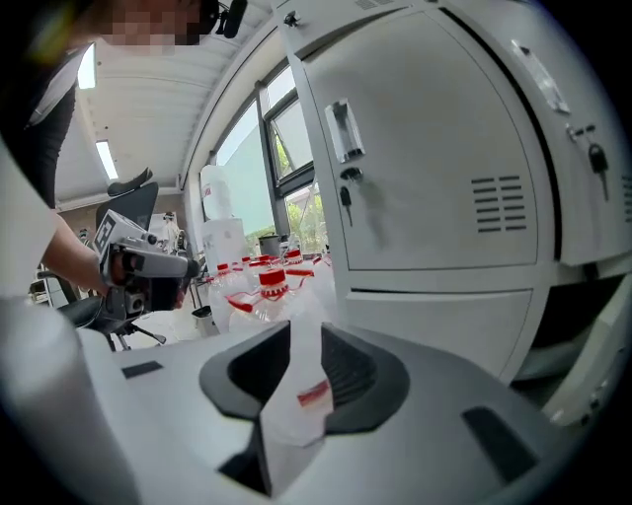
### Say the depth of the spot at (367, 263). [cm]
The spot at (367, 263) sits about 21.0 cm away.

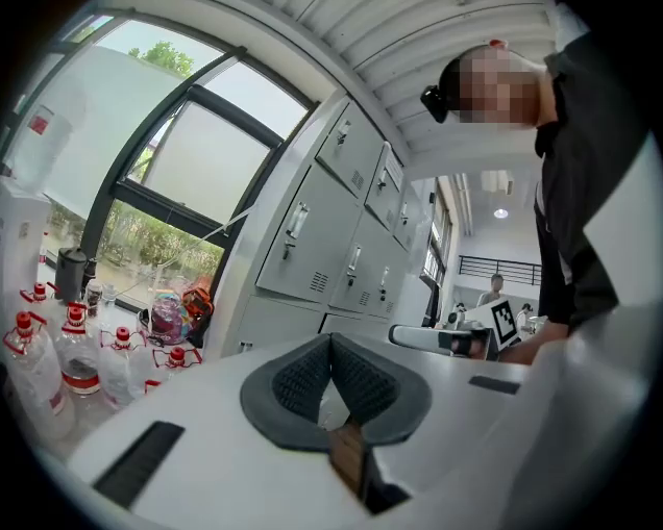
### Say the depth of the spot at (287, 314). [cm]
The spot at (287, 314) sits about 49.6 cm away.

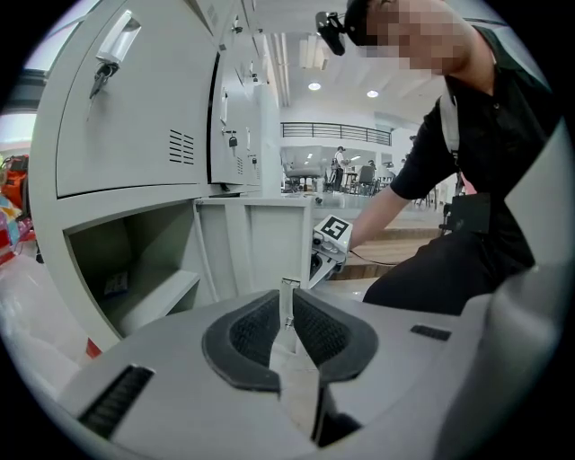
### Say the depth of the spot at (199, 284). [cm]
The spot at (199, 284) sits about 35.4 cm away.

